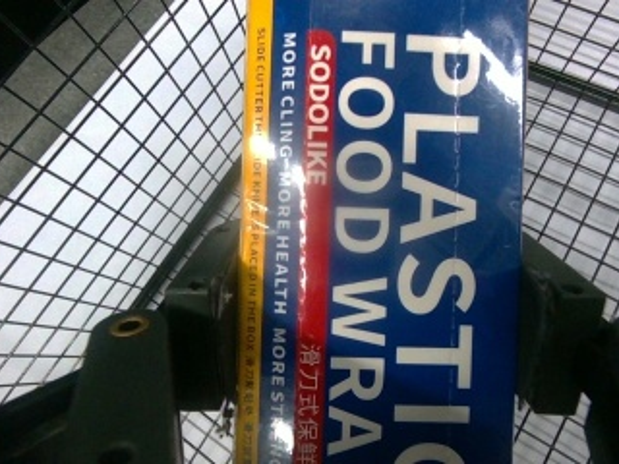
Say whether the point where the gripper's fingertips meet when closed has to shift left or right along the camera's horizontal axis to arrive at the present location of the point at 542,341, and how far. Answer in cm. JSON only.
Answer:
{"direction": "right", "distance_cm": 2.4}

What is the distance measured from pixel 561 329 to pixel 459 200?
0.081 feet

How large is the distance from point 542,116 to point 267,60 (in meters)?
0.178

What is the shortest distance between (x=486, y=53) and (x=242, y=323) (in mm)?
59

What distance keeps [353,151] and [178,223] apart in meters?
0.158

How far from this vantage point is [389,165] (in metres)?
0.068

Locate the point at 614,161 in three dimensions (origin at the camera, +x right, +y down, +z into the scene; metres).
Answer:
(0.140, -0.032, 0.187)

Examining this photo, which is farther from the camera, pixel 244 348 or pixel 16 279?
pixel 16 279

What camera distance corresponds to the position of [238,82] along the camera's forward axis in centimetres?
23.1

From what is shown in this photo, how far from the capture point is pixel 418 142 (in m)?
0.067

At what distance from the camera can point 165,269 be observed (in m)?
0.205

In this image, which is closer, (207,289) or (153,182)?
(207,289)

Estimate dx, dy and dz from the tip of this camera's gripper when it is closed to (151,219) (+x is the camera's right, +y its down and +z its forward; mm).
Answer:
(-91, -13, 103)

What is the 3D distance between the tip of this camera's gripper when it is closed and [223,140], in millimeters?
135

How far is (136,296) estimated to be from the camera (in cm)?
20.4

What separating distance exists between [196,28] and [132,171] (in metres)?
0.095

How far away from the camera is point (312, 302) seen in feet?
0.226

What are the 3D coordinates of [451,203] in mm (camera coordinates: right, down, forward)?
(23, -5, 67)

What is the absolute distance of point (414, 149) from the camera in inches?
2.65

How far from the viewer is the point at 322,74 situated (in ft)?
0.224

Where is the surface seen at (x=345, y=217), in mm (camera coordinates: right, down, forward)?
(6, -2, 68)

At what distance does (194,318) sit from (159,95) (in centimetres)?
20.8

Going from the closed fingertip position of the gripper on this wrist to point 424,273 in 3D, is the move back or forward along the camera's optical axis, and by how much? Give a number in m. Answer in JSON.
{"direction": "back", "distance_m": 0.045}

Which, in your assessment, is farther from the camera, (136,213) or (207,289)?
(136,213)

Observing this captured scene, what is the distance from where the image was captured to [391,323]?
68 mm
